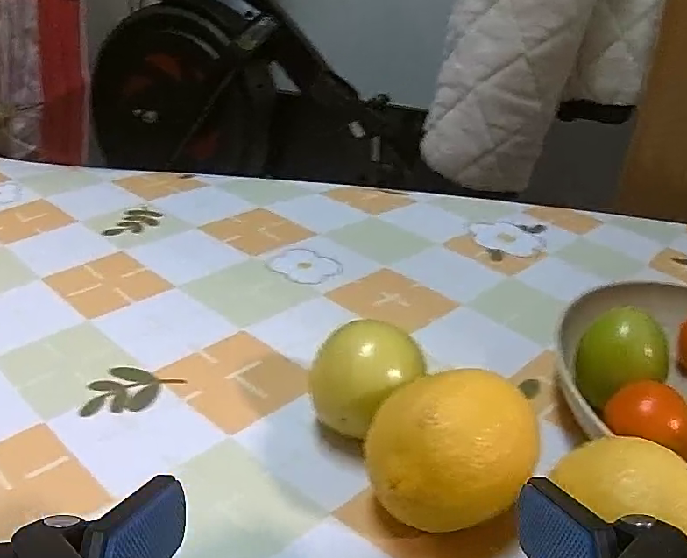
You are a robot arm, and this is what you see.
the spot at (116, 45) or the spot at (518, 21) nearer to camera Answer: Going with the spot at (518, 21).
the spot at (328, 141) or the spot at (625, 251) nearer to camera Answer: Going with the spot at (625, 251).
the spot at (204, 0) or the spot at (598, 257) nearer to camera Answer: Going with the spot at (598, 257).
Estimate how far the spot at (328, 141) lies from the spot at (116, 45) in the physical scene. (Unit: millimetres) A rough figure will do. Answer: It comes to 512 mm.
Please report the distance between the lens and the spot at (365, 533). (Unit: millimetres) A rough figure will do. Answer: That's 219 mm.
